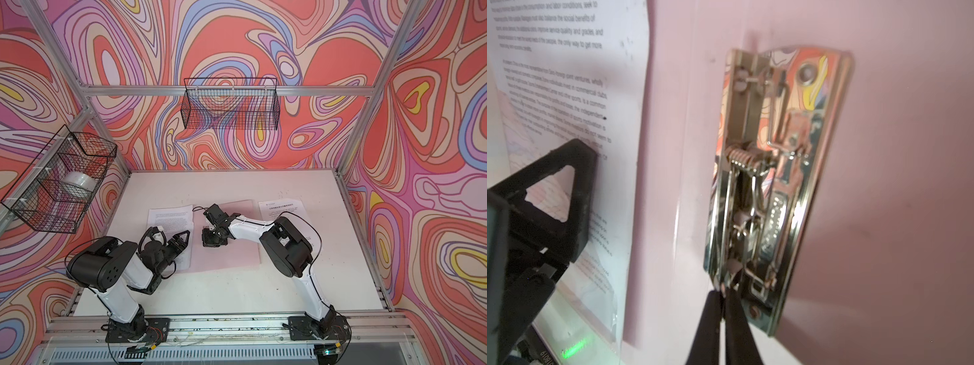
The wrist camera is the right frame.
Which side of the fingers is the metal clip at x=772, y=182 on, and how far over?
1.8 cm to the right
As viewed from the wrist camera, by how much is the metal clip at x=772, y=182 above or below the gripper's line?
5.2 cm up
Report the depth value at the metal clip at x=772, y=182.
7.4 cm
